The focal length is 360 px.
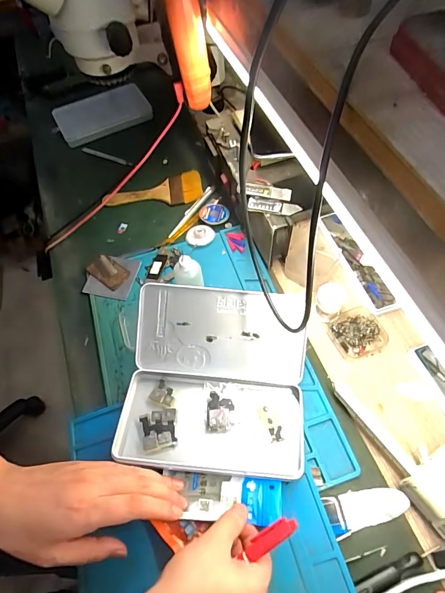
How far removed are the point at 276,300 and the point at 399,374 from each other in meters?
0.174

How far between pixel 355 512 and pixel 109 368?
12.86 inches

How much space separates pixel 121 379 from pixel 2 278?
4.190 ft

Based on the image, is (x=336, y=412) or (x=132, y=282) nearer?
(x=336, y=412)

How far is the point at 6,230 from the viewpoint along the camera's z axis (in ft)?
4.940

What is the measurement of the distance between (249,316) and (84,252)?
0.286m

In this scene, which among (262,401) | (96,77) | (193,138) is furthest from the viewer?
(193,138)

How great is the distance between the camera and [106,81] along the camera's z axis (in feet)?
1.884

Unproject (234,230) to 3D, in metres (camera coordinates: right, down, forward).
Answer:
(0.018, -0.098, 0.555)

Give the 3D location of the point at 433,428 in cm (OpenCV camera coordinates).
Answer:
(23.7, 14.9, 39.2)

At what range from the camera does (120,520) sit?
0.289 meters

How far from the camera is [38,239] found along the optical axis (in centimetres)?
148.3

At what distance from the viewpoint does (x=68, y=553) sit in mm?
292

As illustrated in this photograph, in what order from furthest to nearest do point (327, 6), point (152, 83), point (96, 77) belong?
1. point (152, 83)
2. point (96, 77)
3. point (327, 6)

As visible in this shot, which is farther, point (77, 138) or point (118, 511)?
point (77, 138)

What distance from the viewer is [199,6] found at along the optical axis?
0.426 meters

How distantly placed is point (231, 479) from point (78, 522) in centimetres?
14.5

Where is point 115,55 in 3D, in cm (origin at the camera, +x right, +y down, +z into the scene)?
(-14.6, -32.8, 52.1)

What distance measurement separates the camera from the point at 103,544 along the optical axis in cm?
30.5

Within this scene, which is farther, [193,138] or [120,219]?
[193,138]

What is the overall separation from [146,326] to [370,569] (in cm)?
33.6

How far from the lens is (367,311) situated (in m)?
0.466

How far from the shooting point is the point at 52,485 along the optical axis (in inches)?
11.79
